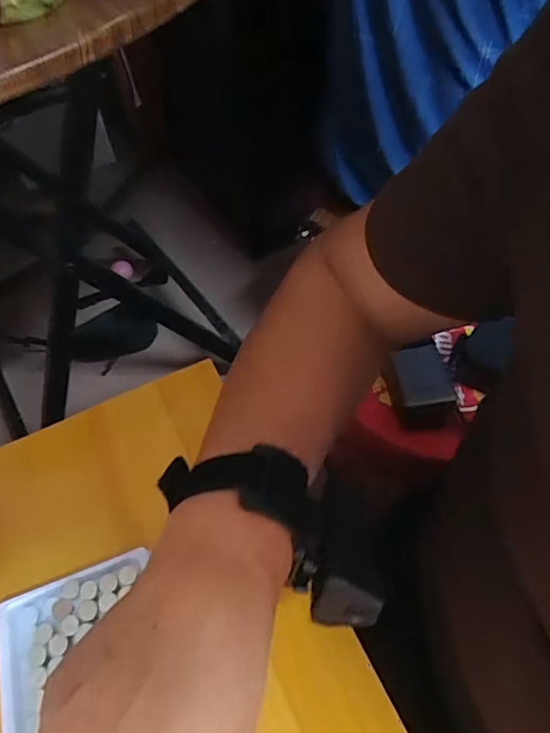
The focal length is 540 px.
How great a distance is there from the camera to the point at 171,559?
0.733ft

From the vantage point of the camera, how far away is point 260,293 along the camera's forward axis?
1.210 meters

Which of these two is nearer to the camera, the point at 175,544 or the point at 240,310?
the point at 175,544

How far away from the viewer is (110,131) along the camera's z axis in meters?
1.180

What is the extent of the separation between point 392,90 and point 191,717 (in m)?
0.671

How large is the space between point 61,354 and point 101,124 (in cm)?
51.9

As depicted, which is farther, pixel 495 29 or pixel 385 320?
pixel 495 29

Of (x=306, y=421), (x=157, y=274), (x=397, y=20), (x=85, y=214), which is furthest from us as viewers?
(x=157, y=274)

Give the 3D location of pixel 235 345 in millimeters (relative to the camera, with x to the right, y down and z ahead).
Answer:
(-75, -40, 969)

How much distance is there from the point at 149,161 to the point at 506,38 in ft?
3.409

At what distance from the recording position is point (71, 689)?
0.636ft

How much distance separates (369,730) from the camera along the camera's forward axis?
310 millimetres

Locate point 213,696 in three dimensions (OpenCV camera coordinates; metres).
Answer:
(-0.022, 0.114, 0.186)

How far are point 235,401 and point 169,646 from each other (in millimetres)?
127

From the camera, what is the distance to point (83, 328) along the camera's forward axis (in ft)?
3.415

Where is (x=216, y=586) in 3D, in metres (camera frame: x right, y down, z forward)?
(-0.023, 0.086, 0.209)

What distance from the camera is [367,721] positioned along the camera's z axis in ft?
1.023

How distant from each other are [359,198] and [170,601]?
69.8cm

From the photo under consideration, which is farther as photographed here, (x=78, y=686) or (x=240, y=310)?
(x=240, y=310)

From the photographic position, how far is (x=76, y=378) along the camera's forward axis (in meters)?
1.073

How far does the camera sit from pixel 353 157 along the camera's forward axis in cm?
73.9

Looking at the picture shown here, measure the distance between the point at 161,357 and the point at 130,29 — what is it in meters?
0.781

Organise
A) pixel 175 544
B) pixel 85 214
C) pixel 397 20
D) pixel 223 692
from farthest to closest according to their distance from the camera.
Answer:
pixel 85 214, pixel 397 20, pixel 175 544, pixel 223 692
